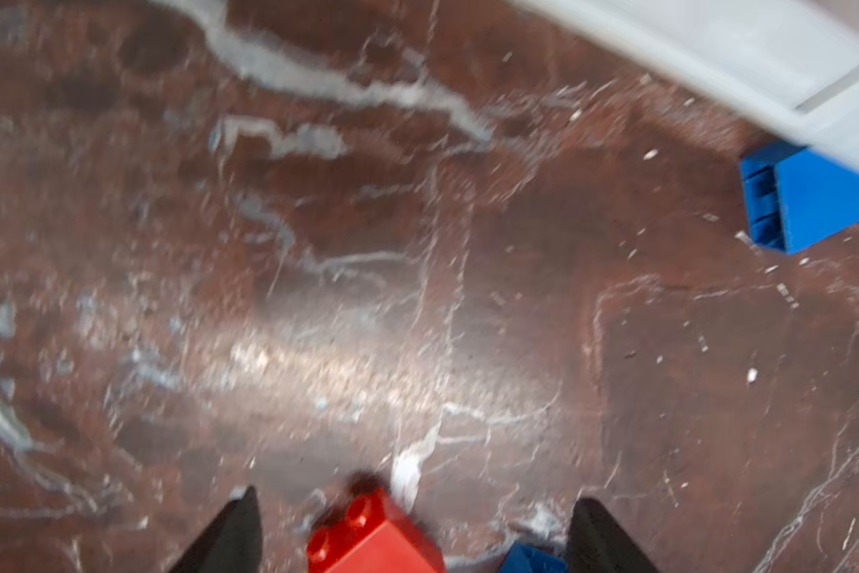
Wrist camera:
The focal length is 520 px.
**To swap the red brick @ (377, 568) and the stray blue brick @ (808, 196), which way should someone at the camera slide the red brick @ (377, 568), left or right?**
right

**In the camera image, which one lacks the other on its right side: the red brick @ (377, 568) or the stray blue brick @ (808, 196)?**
the stray blue brick

